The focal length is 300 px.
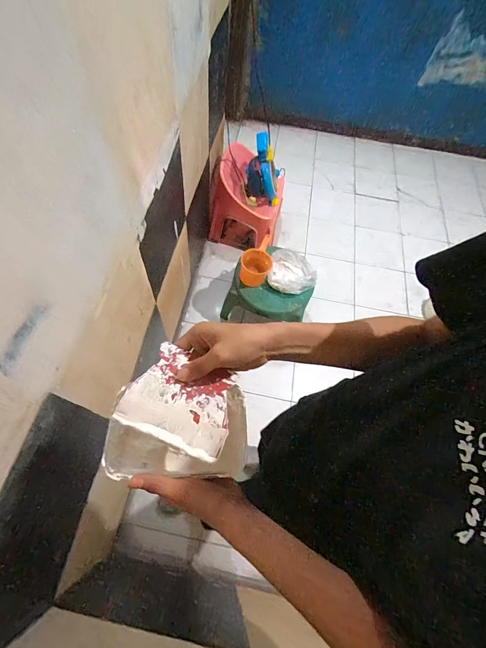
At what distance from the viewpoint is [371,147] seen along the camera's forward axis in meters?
2.22

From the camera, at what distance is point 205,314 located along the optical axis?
1543 millimetres

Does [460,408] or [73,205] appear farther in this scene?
[73,205]

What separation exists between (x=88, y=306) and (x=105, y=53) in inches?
16.47

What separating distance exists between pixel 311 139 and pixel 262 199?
3.479ft

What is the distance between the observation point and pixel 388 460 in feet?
1.27

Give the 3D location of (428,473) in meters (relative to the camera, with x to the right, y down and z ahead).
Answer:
(0.210, 0.170, 0.360)

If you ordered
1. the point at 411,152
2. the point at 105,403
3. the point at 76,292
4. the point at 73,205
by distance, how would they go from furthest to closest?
the point at 411,152 > the point at 105,403 > the point at 76,292 > the point at 73,205

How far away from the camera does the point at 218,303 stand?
5.213 feet

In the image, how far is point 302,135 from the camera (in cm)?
216.2

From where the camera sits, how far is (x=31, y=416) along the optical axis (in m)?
0.45

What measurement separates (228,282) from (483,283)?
1330mm

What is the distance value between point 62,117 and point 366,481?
2.053ft

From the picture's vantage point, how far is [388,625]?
292mm

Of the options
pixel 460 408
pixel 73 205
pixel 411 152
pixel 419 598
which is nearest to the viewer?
pixel 419 598

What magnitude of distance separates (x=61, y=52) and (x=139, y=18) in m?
0.27

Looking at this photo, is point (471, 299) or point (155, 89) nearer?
point (471, 299)

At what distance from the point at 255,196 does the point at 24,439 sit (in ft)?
4.52

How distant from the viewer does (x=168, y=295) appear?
1.40 metres

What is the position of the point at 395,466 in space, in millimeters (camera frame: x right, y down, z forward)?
(183, 173, 380)

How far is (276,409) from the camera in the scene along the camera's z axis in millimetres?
1385

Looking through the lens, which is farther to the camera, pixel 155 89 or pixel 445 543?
pixel 155 89

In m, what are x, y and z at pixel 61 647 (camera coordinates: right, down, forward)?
(-0.321, 0.566, 0.521)
